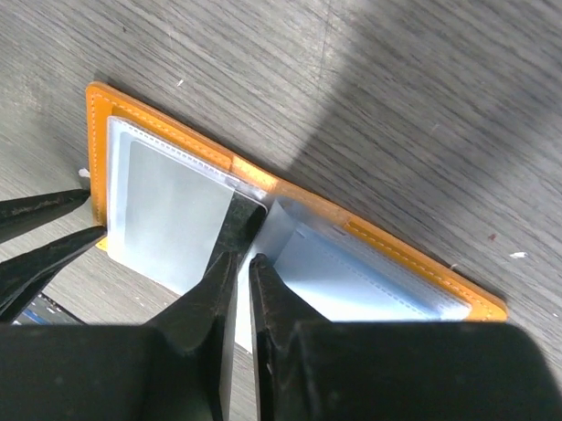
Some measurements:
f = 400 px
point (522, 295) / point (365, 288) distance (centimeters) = 4.7
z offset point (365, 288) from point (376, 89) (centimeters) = 2.6
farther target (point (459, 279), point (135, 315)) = point (135, 315)
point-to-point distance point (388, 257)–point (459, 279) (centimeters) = 2.3
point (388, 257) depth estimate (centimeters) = 12.9
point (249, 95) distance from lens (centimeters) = 11.7
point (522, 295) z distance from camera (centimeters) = 12.6
